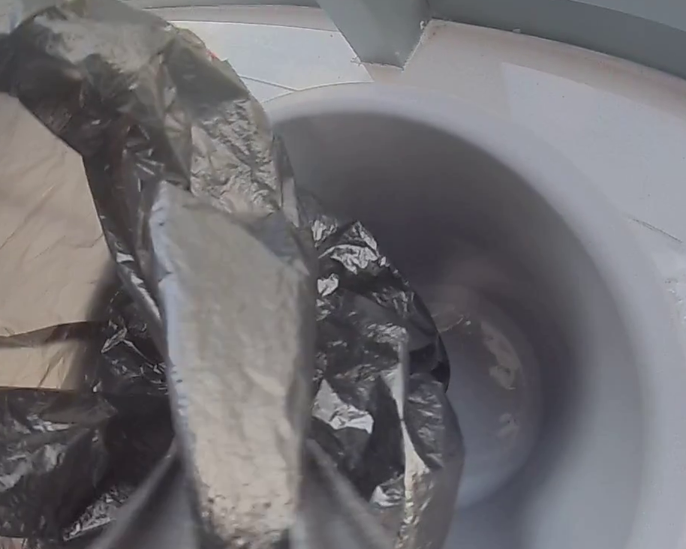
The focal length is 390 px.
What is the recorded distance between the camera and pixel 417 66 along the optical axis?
388mm

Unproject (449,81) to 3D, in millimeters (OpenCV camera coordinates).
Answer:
(114, -190, 369)

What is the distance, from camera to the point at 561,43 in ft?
1.052

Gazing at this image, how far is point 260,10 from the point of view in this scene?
53.5 centimetres

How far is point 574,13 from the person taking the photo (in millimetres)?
279

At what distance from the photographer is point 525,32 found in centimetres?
33.7

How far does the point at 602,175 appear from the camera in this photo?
0.955 feet

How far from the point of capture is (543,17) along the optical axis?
0.306 m

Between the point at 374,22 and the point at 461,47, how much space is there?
0.100 meters

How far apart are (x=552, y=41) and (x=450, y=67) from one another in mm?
105

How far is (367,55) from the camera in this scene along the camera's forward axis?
1.326ft

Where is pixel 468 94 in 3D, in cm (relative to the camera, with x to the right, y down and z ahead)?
(12.8, -16.9, 35.6)

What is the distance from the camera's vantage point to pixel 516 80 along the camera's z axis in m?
0.337

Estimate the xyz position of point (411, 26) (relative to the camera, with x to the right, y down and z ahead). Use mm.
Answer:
(84, -256, 369)
